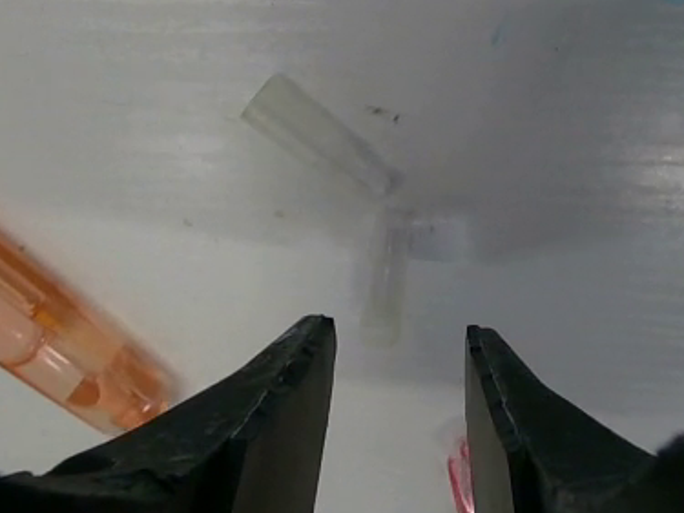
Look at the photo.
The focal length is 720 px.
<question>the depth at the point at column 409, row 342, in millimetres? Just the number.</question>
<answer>180</answer>
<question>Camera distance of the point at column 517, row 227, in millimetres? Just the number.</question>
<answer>158</answer>
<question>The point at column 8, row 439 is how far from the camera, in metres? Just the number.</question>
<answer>0.220</answer>
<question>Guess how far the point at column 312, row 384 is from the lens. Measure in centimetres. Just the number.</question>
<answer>13.1</answer>
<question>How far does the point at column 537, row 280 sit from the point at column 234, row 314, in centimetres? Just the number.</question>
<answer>7.5</answer>
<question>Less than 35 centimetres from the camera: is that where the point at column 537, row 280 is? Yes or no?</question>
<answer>Yes.</answer>
